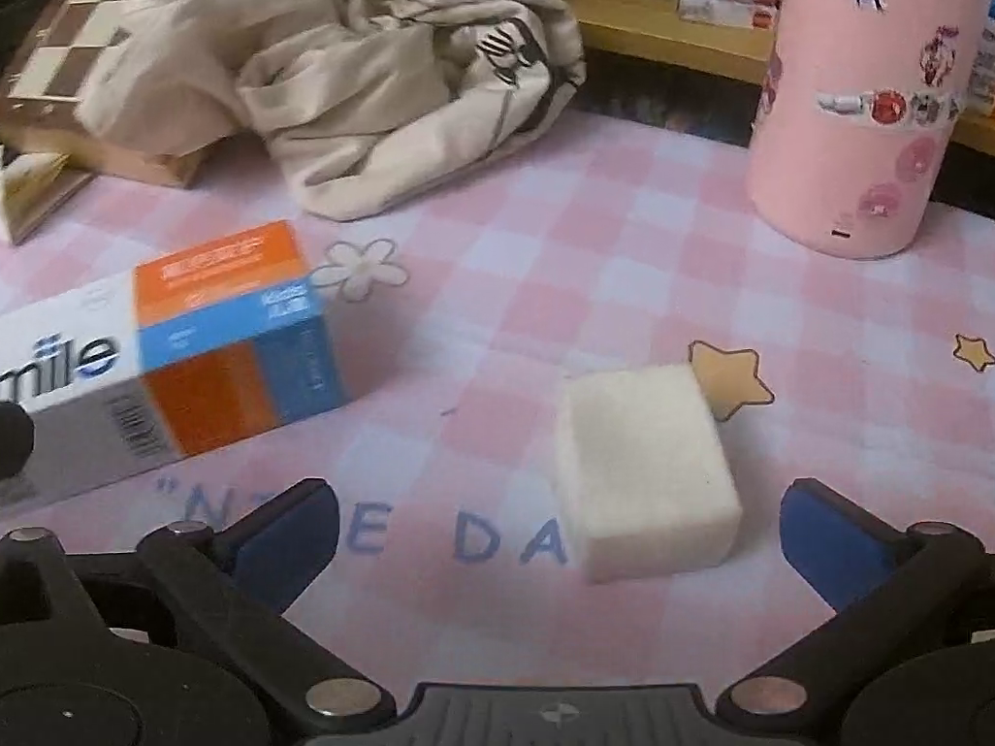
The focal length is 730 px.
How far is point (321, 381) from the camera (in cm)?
21.5
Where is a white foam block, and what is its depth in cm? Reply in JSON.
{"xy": [643, 470], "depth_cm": 18.2}
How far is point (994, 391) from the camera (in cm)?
23.9
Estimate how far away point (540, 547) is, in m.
0.194
